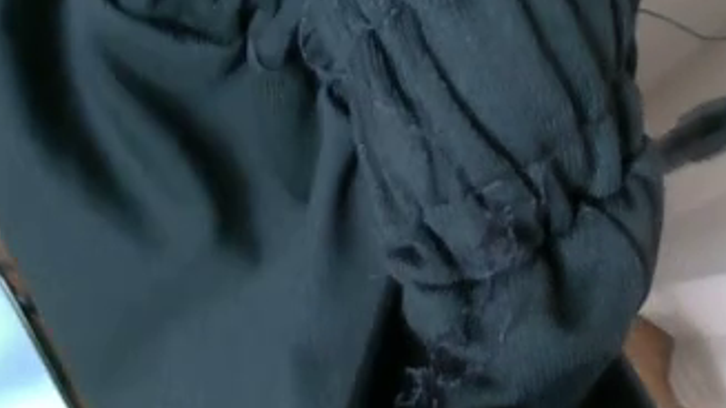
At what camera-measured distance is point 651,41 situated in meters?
1.00

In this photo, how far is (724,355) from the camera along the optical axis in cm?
113.9

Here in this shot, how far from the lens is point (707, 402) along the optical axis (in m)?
1.22

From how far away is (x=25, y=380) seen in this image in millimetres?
819

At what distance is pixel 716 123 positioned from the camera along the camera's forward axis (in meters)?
0.40

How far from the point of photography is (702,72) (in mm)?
944

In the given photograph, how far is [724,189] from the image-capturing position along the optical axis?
3.392 feet

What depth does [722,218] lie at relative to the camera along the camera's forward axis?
40.98 inches

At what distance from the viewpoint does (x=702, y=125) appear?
1.337ft
